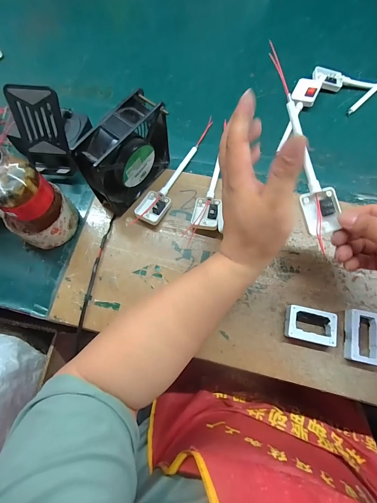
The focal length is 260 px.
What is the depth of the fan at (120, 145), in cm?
34.4
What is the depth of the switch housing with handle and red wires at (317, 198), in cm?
28.8
